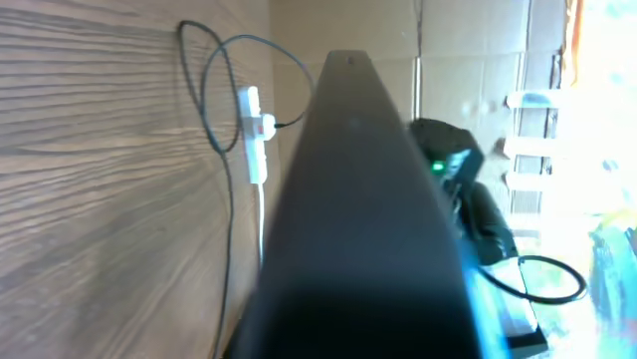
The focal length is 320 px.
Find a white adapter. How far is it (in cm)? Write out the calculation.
Location: (260, 130)
Endpoints: (253, 87), (266, 176)
Apparent size = √((266 - 253)² + (176 - 87)²) = 90 px
Physical size ≈ 19.9 cm
Distance = focal length · physical size / apparent size = 320 · 19.9 / 90 = 70.8 cm
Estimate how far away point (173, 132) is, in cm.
39.1
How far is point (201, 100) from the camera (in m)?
0.471
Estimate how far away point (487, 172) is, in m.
1.025
